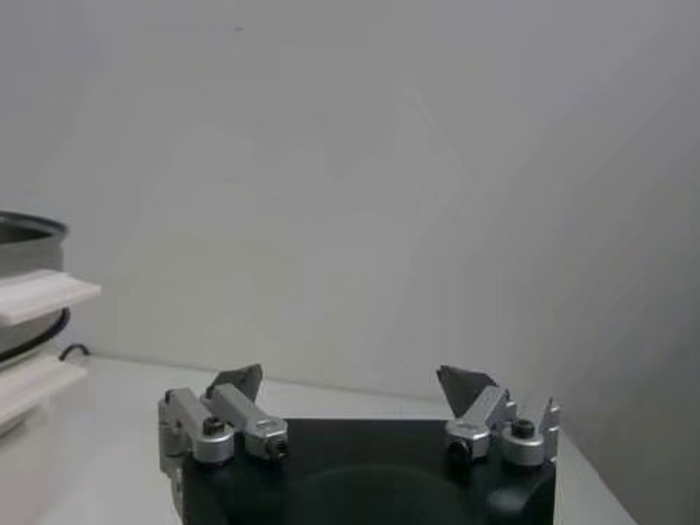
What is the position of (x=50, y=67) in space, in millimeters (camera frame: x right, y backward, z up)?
(-408, -615, 265)

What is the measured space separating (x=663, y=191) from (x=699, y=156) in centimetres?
5.7

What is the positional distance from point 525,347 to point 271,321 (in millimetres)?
345

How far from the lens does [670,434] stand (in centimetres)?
64.4

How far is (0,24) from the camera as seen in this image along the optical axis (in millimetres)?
611

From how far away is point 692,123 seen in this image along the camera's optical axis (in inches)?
22.94

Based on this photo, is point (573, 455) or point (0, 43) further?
point (0, 43)

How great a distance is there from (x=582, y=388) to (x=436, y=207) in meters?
0.315

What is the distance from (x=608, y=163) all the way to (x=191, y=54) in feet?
1.803

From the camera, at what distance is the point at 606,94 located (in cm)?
58.1

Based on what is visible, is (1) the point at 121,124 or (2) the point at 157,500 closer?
(2) the point at 157,500

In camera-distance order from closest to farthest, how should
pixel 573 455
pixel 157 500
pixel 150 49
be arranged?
pixel 157 500, pixel 573 455, pixel 150 49

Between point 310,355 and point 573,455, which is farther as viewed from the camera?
point 310,355

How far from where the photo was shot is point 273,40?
0.594m

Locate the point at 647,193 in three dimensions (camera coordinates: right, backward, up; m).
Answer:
(0.372, -0.596, 0.086)

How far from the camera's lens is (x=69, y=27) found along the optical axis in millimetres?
607

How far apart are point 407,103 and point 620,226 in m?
0.313

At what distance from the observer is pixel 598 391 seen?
2.095 feet

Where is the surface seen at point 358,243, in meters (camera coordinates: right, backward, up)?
(0.010, -0.623, 0.026)

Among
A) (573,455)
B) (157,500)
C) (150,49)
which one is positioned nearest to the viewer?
(157,500)

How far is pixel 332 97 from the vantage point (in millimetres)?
598

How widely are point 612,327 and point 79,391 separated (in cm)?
68.4

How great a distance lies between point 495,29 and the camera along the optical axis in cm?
57.7
